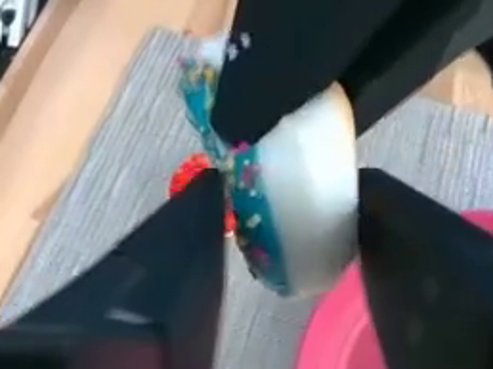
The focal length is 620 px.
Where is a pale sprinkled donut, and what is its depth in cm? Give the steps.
Pixel: (293, 199)
Opposite edges: (225, 182), (354, 136)
Apparent span = √((354 − 225)² + (182 − 136)²) = 137 px
Real span ≈ 2.2 cm
Depth = focal length × real span / apparent span = 620 × 2.2 / 137 = 10.0 cm
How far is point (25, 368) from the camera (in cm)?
3.3
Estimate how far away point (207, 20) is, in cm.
42.0
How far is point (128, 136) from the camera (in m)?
0.372
